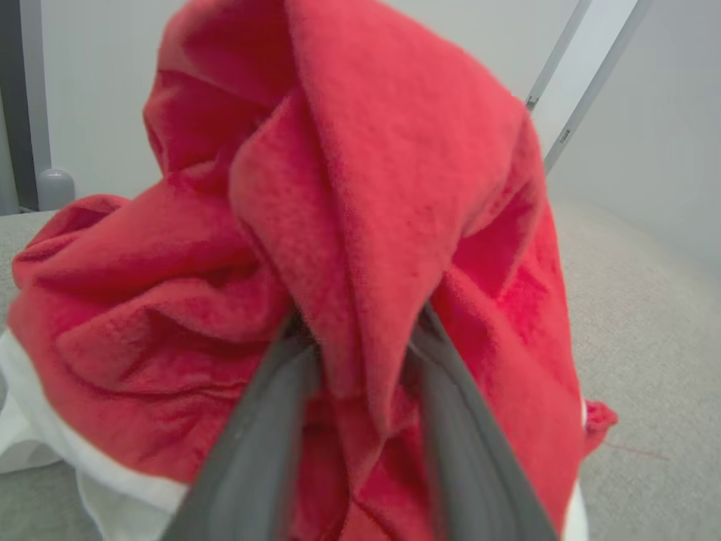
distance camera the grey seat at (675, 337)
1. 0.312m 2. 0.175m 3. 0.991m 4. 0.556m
1
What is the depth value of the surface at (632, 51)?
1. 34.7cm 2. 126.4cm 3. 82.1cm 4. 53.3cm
3
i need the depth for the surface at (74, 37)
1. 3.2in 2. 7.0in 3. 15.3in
3
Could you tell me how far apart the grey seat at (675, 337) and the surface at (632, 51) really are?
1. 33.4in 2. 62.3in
1
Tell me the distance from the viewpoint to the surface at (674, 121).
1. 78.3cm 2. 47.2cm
1
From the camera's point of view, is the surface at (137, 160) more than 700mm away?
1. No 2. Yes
1
